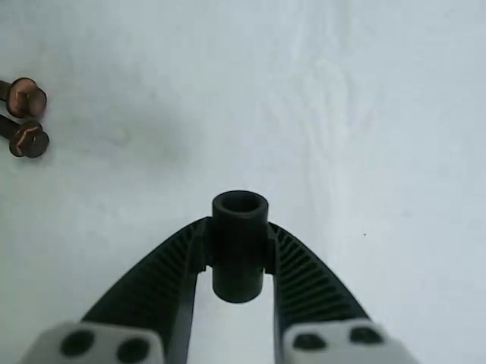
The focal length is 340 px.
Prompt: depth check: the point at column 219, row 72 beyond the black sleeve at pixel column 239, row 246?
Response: Yes.

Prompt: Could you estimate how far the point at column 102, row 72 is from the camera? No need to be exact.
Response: 179 millimeters.

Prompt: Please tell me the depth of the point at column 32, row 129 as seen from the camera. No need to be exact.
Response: 175 millimeters.

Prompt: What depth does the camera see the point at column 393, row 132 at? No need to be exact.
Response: 182 millimeters.

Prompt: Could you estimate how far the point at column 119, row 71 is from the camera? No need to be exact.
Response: 179 millimeters.

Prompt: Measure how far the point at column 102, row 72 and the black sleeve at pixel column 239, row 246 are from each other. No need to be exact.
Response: 124 millimeters.

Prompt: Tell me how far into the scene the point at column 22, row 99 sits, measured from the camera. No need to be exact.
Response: 168 millimeters.

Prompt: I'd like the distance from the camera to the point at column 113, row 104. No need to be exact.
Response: 183 millimeters.

